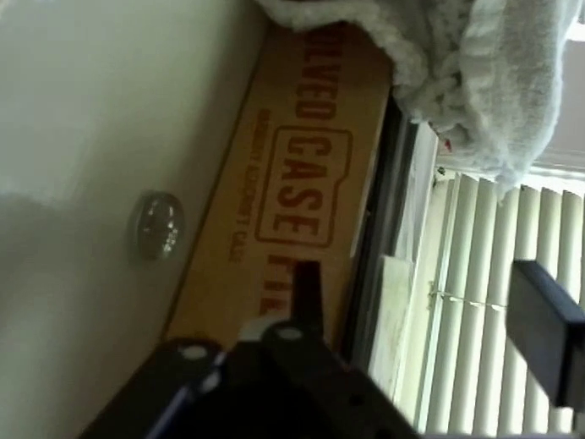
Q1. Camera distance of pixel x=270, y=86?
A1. approximately 23.7 cm

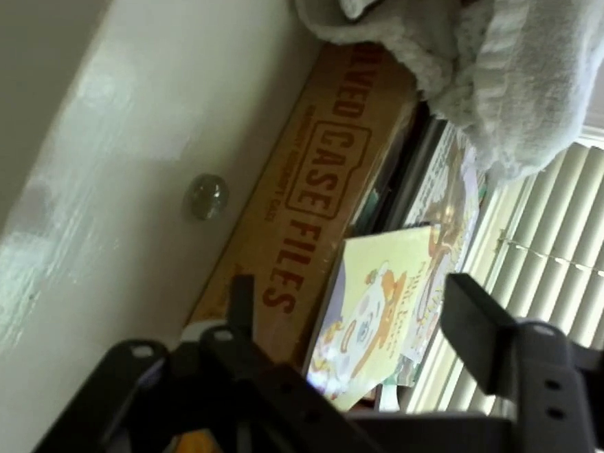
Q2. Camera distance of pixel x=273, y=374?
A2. approximately 9.8 cm

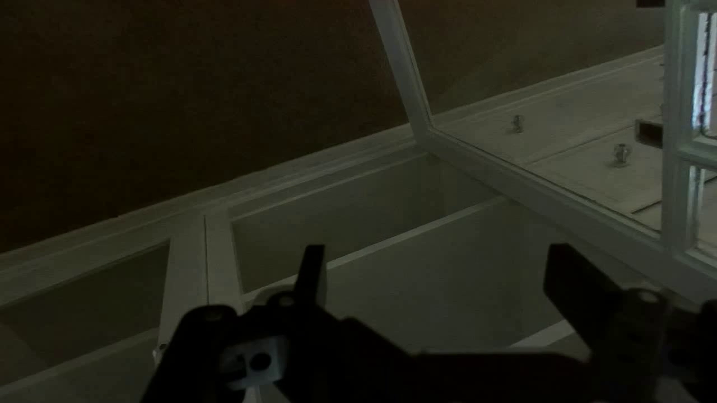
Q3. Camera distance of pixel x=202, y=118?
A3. approximately 91.1 cm

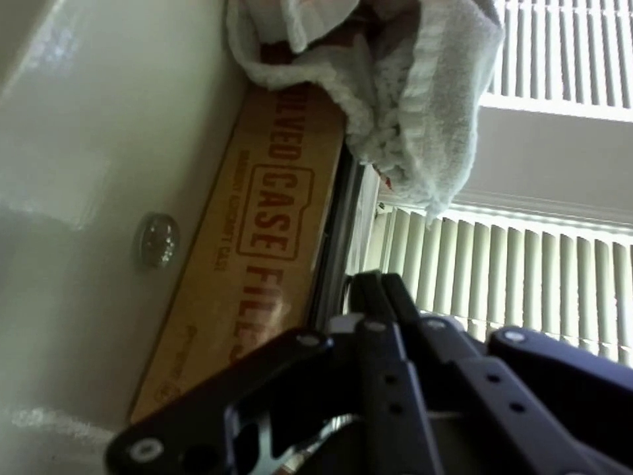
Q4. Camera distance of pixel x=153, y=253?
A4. approximately 16.4 cm

